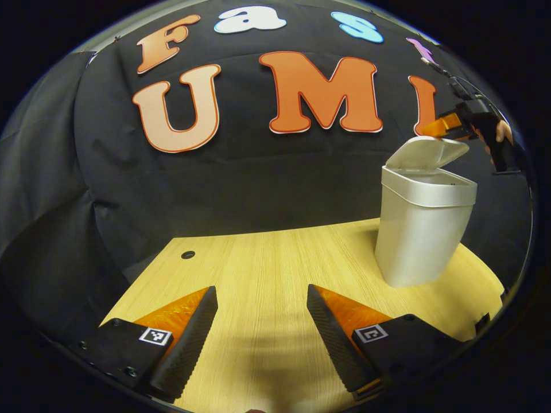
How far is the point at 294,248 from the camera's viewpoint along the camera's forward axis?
0.343 metres

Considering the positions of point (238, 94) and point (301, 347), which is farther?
point (238, 94)

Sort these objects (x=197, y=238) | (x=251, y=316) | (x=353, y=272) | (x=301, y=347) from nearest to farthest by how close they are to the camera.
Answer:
(x=301, y=347), (x=251, y=316), (x=353, y=272), (x=197, y=238)

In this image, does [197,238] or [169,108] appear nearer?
[169,108]

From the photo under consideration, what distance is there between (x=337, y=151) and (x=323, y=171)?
0.047 meters

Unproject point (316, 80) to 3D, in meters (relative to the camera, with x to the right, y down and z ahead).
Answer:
(0.070, -0.223, 0.218)

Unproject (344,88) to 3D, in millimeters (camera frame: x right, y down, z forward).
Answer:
(117, -216, 224)

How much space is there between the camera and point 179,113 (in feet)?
0.774

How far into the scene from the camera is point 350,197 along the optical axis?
0.340m

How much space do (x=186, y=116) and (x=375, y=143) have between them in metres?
0.327

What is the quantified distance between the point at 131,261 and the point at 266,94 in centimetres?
49.6

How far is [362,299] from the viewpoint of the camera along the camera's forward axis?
210 millimetres

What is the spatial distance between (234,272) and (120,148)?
0.351 meters

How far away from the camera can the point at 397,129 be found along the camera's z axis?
0.257 meters

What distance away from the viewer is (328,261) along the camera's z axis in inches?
11.89

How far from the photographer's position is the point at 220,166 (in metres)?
0.297

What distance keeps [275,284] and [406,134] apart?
1.279ft

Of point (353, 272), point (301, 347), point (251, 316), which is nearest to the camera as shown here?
point (301, 347)

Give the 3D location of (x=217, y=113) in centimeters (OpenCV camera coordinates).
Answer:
(-8.7, -16.6, 24.3)

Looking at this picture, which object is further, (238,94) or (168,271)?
(168,271)

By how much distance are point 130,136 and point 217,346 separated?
419 millimetres

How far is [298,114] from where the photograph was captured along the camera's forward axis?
0.825 ft

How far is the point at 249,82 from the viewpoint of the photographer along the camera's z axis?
0.721 ft
